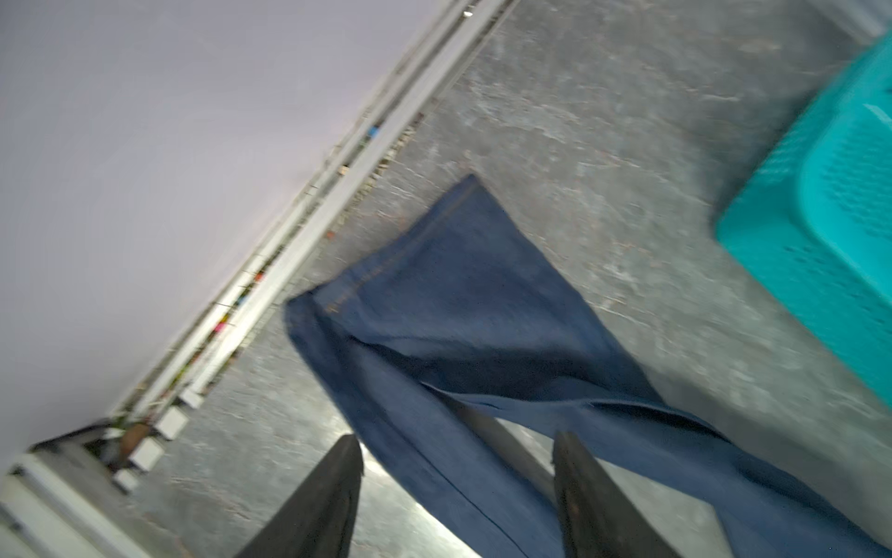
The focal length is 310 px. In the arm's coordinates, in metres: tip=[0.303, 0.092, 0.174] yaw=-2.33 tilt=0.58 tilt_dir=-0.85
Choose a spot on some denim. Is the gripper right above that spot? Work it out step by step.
Denim: pixel (453, 316)
Going straight down, the gripper lands at: (434, 366)
Offset right in the image ≈ 0.017 m
Offset up in the image ≈ 0.038 m
Image right, in the arm's axes = (cos(yaw), sin(yaw)) = (cos(-2.33), sin(-2.33)) = (-0.688, -0.725)
Image up, in the arm's axes = (-sin(yaw), cos(yaw)) = (0.725, -0.688)
Move = offset right * image right + offset up * image up = 0.017 * (-0.688, -0.725) + 0.038 * (0.725, -0.688) = (0.016, -0.038) m
Goal = tip + move = (0.303, 0.092) + (0.016, -0.038) = (0.319, 0.054) m
Length of the move = sqrt(0.016^2 + (-0.038)^2) = 0.041 m
Lined up (within 0.02 m)? 0.041 >= 0.02, so no
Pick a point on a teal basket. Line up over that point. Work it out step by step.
Teal basket: pixel (806, 223)
Going straight down, the gripper lands at: (434, 366)
Offset right in the image ≈ 0.206 m
Offset up in the image ≈ 0.084 m
Image right, in the arm's axes = (cos(yaw), sin(yaw)) = (cos(-2.33), sin(-2.33)) = (-0.688, -0.725)
Image up, in the arm's axes = (-sin(yaw), cos(yaw)) = (0.725, -0.688)
Move = offset right * image right + offset up * image up = 0.206 * (-0.688, -0.725) + 0.084 * (0.725, -0.688) = (-0.081, -0.207) m
Goal = tip + move = (0.303, 0.092) + (-0.081, -0.207) = (0.222, -0.115) m
Length of the move = sqrt((-0.081)^2 + (-0.207)^2) = 0.222 m
Lined up already (within 0.02 m)? 0.222 >= 0.02, so no
